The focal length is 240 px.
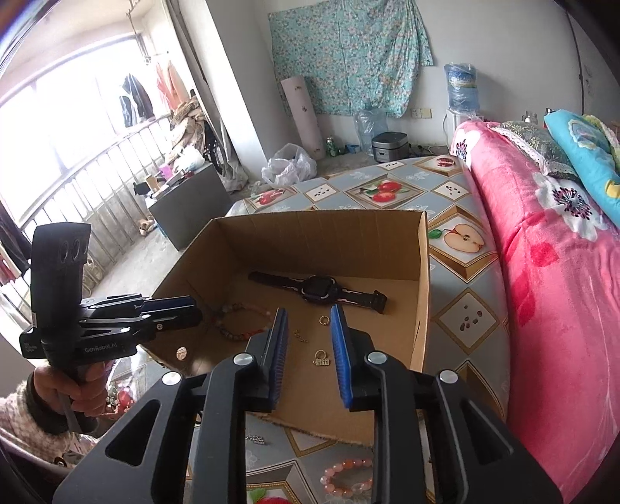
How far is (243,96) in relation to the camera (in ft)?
4.723

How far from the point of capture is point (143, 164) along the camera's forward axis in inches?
79.24

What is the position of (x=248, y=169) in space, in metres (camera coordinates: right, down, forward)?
(-0.511, -0.749, 1.920)

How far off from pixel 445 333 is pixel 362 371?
8.33 inches

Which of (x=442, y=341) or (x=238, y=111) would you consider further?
(x=238, y=111)

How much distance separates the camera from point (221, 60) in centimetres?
121.8

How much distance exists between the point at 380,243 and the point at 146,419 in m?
0.273

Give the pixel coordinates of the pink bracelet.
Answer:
(346,476)

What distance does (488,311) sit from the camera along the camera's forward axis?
222 mm

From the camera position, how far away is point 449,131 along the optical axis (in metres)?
1.509

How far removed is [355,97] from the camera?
1.653 m

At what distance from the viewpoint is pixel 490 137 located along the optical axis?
1.483 feet

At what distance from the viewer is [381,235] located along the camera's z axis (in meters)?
0.266

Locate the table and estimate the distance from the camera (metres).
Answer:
(465,322), 0.227 metres

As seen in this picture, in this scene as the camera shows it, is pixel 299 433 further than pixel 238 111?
No

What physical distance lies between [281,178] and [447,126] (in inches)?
57.12

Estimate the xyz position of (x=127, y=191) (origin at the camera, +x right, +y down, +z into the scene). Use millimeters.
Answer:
(-1892, -681, 1918)

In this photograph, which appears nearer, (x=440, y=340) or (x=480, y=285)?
(x=440, y=340)

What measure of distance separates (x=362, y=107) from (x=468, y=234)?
6.091 feet
